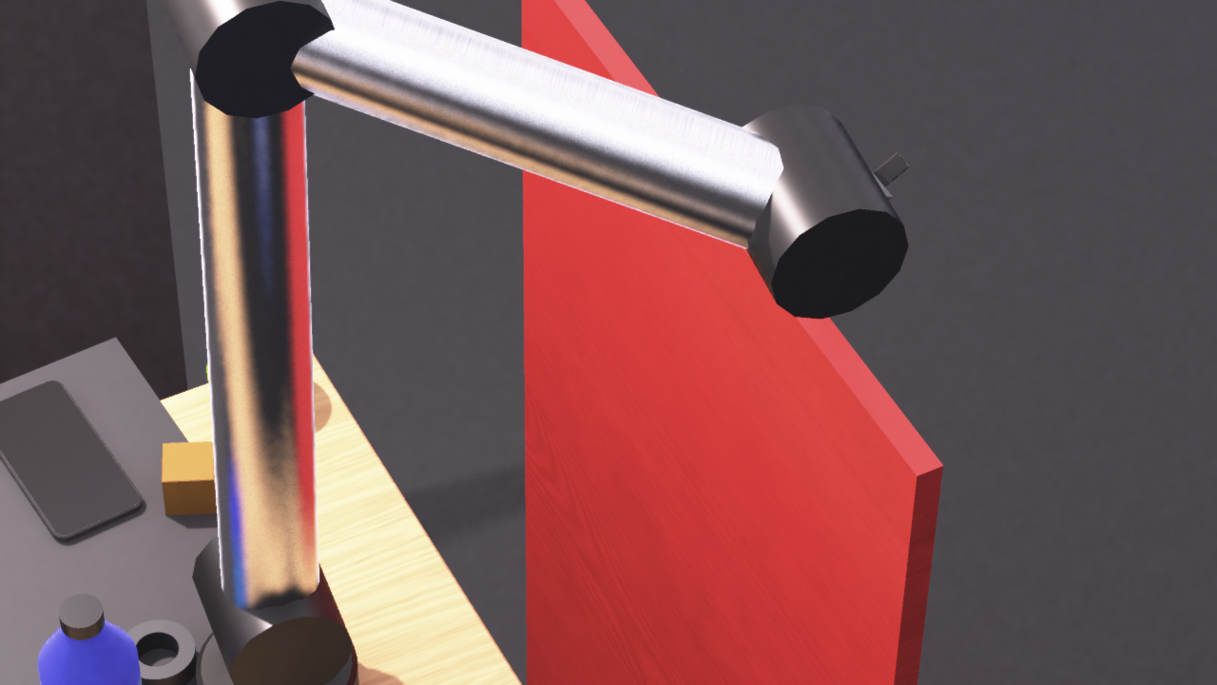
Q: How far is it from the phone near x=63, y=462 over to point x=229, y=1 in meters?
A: 0.75 meters
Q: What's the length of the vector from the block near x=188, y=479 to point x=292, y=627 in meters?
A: 0.25 meters
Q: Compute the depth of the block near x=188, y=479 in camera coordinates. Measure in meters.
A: 2.72 meters
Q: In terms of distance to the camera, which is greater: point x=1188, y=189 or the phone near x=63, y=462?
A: point x=1188, y=189
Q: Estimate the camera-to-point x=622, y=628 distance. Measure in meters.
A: 3.03 meters
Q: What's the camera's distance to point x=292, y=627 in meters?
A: 2.51 meters
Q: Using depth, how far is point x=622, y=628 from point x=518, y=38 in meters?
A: 1.20 meters
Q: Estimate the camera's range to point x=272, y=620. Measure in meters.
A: 2.50 meters
